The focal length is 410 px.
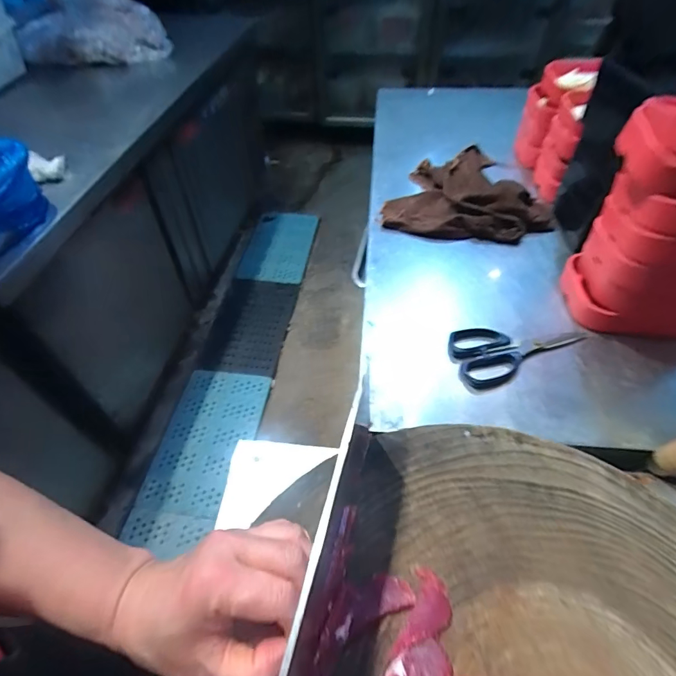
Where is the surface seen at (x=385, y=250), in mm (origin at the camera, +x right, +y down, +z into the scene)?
(75, -139, 643)

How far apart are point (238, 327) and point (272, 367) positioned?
0.734ft

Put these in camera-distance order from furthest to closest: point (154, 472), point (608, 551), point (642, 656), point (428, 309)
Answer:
point (154, 472) → point (428, 309) → point (608, 551) → point (642, 656)

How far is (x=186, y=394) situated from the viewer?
136.0 cm

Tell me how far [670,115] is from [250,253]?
1.664 meters

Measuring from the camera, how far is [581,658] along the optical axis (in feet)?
0.829

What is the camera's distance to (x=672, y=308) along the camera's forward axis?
1.569 feet

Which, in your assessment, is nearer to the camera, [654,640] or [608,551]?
[654,640]

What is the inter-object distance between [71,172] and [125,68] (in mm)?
634

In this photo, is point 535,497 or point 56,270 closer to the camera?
point 535,497

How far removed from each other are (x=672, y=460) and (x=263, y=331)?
127.4cm

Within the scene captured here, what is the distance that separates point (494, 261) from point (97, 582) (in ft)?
1.968

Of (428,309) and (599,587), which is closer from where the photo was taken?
(599,587)

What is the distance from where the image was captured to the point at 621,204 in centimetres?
46.4

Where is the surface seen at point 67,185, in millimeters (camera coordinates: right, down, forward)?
(-549, -310, 823)

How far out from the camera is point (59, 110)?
1080 millimetres

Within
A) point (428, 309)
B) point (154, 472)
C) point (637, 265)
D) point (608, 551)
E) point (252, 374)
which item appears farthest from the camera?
point (252, 374)

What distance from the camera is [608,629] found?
26.2 centimetres

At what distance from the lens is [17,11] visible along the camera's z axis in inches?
48.68

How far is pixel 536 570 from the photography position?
28.4cm

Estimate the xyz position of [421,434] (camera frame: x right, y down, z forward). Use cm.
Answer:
(7.2, 8.4, 35.1)

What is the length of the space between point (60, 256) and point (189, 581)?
0.874 metres

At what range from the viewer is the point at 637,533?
29.5cm
